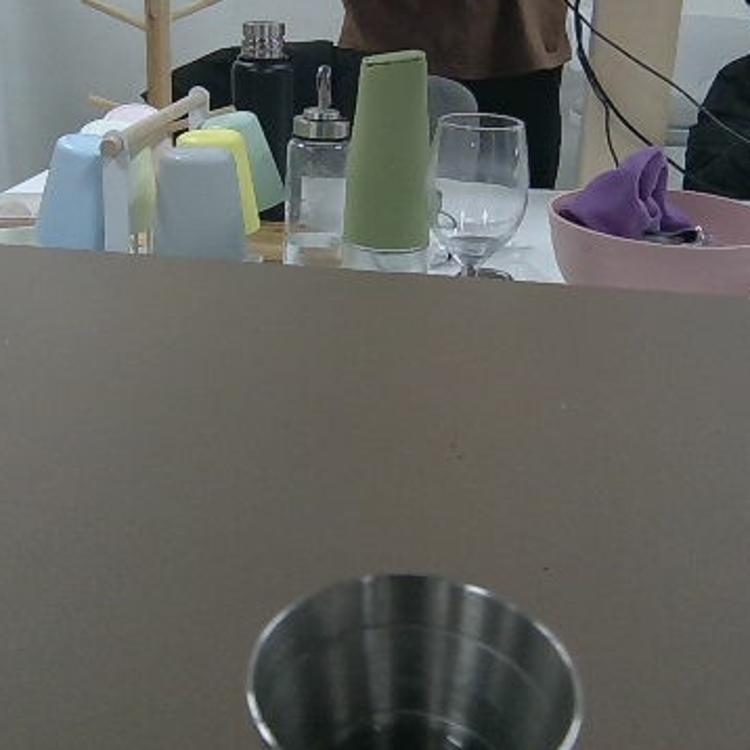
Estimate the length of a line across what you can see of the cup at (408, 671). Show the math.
Real span ≈ 4.8 cm
Endpoints: (248, 671), (572, 671)
Span in pixels = 572 − 248 = 324 px
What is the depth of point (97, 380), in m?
0.490
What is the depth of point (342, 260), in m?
0.793
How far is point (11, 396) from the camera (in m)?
0.471
